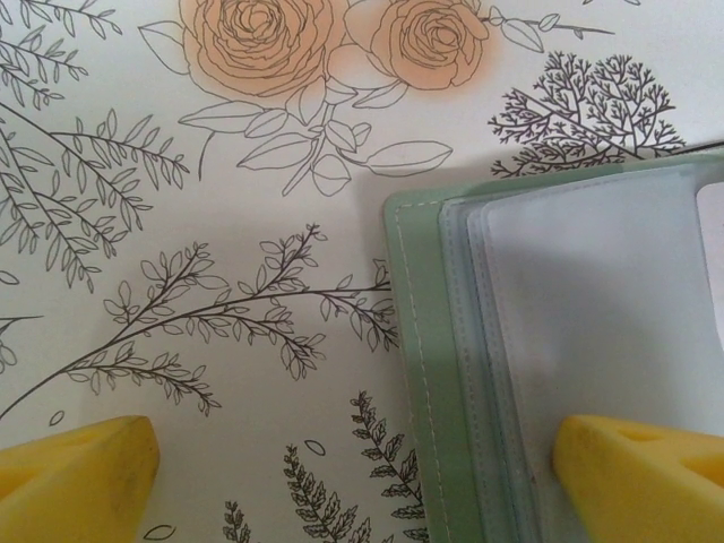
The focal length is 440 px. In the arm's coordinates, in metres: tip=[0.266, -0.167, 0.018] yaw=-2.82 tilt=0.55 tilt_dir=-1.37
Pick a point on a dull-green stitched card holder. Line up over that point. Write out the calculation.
Dull-green stitched card holder: pixel (421, 372)
Going straight down, the gripper lands at: (372, 425)
Offset right in the image: about 0.011 m
Offset up in the image: about 0.012 m
Image right, in the arm's axes = (cos(yaw), sin(yaw)) = (cos(-2.82), sin(-2.82)) = (-0.949, -0.316)
Image up, in the arm's axes = (-sin(yaw), cos(yaw)) = (0.316, -0.949)
Move = offset right * image right + offset up * image up = 0.011 * (-0.949, -0.316) + 0.012 * (0.316, -0.949) = (-0.007, -0.015) m
Goal = tip + move = (0.266, -0.167) + (-0.007, -0.015) = (0.259, -0.182) m
Length of the move = sqrt((-0.007)^2 + (-0.015)^2) = 0.017 m
Lined up to begin with (within 0.02 m)? 0.017 < 0.02, so yes
